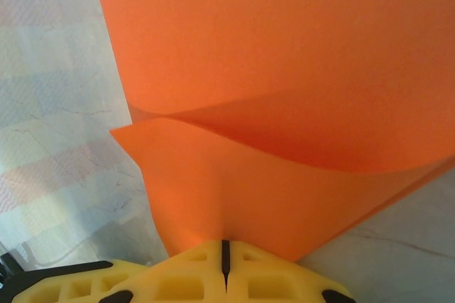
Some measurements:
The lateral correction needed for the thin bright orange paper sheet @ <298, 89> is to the right.
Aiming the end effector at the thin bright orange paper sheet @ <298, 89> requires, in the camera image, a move up.
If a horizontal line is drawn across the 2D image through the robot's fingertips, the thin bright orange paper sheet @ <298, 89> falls above it.
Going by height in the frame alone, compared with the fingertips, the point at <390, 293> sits lower.
